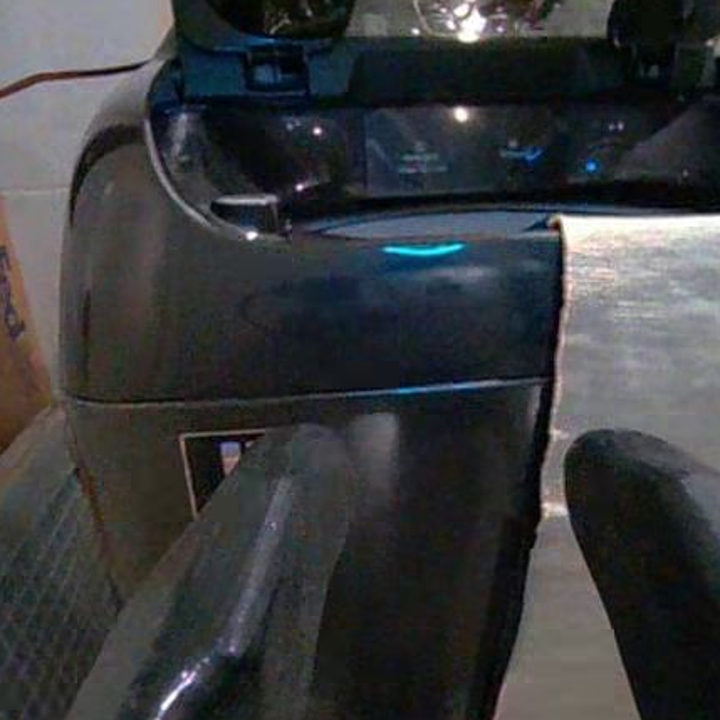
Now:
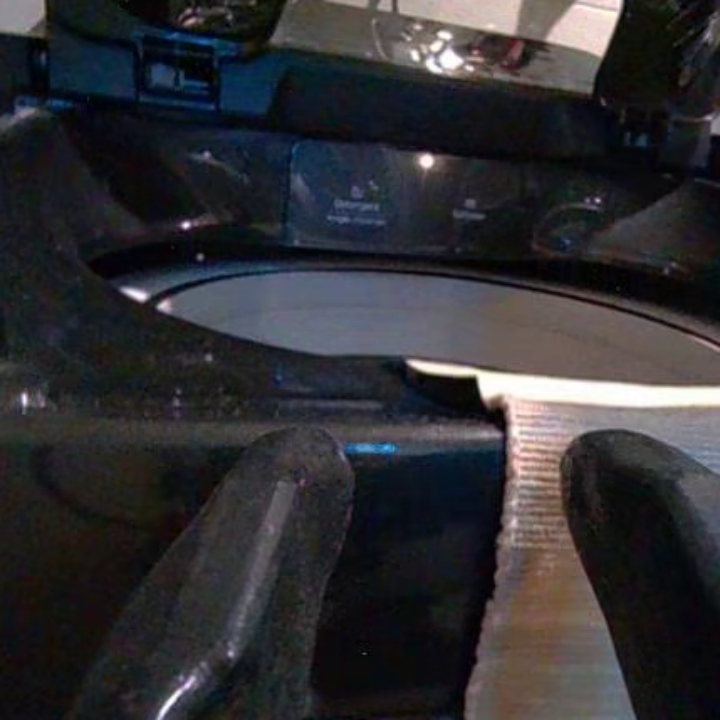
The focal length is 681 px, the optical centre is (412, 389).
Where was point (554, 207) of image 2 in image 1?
[583, 138]
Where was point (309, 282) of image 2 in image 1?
[388, 225]
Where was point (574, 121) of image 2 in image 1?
[594, 62]
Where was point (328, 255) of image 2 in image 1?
[401, 201]
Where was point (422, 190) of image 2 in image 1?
[471, 138]
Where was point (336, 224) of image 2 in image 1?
[407, 174]
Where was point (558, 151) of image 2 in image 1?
[582, 90]
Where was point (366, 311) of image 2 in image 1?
hidden
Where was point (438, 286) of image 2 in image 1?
[494, 217]
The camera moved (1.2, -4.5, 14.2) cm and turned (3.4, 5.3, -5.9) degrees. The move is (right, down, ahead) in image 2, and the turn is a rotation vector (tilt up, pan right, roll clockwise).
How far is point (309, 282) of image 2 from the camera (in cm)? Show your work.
Same point in image 1: (388, 225)
Lens distortion: small
With the camera's turn undone = (388, 225) rotated by (-3.4, -5.3, 5.9) degrees = (340, 261)
Disparity in x = 340 − 309 = 31 px
Pixels from centre = 340 − 412 = -72 px
Depth = (focal length × move right − pixels from centre × move ahead) / disparity = (681 × 1.2 − (-72) × 14.2) / 31 = (817.2 − (-1022.4)) / 31 = 1839.6 / 31 = 59.3 cm
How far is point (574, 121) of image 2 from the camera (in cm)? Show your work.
Same point in image 1: (594, 62)
Lens distortion: small
With the camera's turn undone = (594, 62) rotated by (-3.4, -5.3, 5.9) degrees = (553, 133)
Disparity in x = 553 − 574 = -21 px
Pixels from centre = 553 − 412 = 141 px
Depth = (focal length × move right − pixels from centre × move ahead) / disparity = (681 × 1.2 − 141 × 14.2) / (-21) = (817.2 − 2002.2) / (-21) = -1185 / (-21) = 56.4 cm
